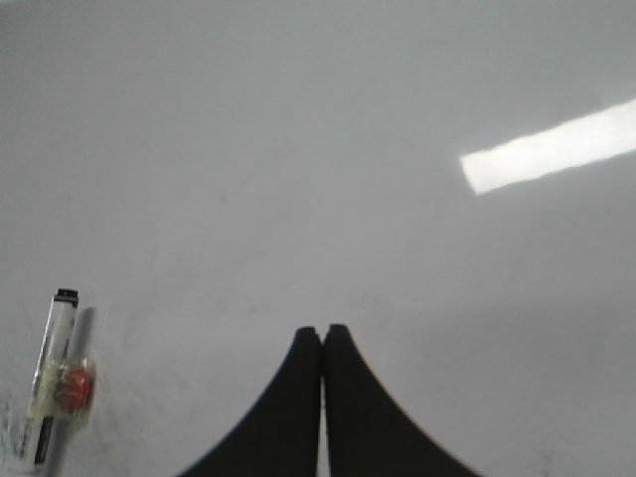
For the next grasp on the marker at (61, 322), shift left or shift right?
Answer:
left
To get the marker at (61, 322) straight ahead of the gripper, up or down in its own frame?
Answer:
Down.
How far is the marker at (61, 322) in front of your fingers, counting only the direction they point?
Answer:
About 7.9 inches.
